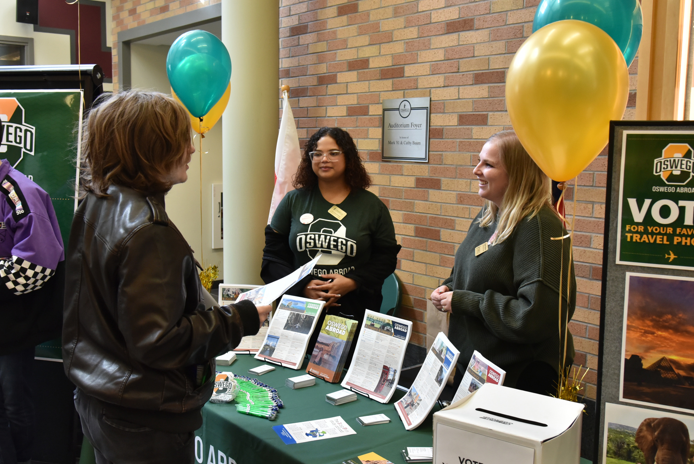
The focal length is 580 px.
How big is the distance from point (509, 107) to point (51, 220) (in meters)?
1.97

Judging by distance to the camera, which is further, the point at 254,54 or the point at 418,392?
the point at 254,54

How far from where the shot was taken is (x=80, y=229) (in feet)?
4.40

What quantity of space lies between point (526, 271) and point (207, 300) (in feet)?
2.95

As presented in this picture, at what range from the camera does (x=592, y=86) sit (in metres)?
1.27

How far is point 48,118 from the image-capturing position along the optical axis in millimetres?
2613

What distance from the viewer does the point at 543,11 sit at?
1883mm

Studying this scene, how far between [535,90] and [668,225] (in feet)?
1.33

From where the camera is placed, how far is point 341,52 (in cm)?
389

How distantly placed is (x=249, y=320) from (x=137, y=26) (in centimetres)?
534

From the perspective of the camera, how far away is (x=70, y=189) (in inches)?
104

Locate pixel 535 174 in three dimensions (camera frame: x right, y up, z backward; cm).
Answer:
(57, 17, -176)

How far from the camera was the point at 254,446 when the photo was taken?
64.6 inches

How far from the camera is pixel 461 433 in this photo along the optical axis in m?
1.11

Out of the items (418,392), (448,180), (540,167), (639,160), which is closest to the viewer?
(639,160)

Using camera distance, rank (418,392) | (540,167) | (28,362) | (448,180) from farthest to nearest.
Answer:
1. (448,180)
2. (28,362)
3. (418,392)
4. (540,167)

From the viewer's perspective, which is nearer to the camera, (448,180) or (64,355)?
(64,355)

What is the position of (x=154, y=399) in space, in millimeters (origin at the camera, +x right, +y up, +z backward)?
(-432, -374, -1292)

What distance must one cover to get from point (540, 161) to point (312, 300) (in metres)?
1.09

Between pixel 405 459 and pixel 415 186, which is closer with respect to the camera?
pixel 405 459

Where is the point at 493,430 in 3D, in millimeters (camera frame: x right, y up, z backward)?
(269, -364, -1064)

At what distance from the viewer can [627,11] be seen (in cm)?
173

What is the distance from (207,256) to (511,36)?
4.61 meters
